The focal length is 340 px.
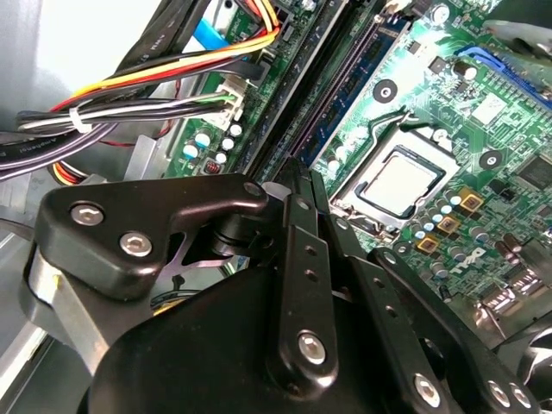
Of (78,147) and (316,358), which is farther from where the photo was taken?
(78,147)

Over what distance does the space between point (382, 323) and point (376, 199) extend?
127mm

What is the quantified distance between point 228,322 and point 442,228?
176 millimetres

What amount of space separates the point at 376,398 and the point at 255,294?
34 millimetres

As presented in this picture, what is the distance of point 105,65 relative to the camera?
18.1 cm

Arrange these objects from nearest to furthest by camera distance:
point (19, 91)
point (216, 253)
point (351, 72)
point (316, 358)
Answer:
point (316, 358) → point (216, 253) → point (351, 72) → point (19, 91)

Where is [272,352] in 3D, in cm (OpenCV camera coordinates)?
(-0.1, 2.8, 6.5)

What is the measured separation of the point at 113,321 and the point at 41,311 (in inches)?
1.03

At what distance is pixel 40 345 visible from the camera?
0.181 metres

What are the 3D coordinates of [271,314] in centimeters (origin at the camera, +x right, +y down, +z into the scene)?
(-0.1, 2.4, 7.5)

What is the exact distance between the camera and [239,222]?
11.2 cm

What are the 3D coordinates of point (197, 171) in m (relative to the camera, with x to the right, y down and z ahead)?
(-0.045, -0.019, 0.198)

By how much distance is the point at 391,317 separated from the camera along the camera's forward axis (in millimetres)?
83

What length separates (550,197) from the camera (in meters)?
0.201

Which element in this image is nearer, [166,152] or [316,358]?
[316,358]

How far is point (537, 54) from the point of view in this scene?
11.9 cm

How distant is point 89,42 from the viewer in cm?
17.6

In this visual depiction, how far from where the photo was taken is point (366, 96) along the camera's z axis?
170mm

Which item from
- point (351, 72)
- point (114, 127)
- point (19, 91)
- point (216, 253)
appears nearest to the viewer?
point (216, 253)

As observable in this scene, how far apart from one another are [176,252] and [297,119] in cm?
10.2

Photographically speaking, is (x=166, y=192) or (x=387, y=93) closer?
(x=166, y=192)

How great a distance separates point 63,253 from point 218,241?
0.051m

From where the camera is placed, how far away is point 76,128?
0.411 feet
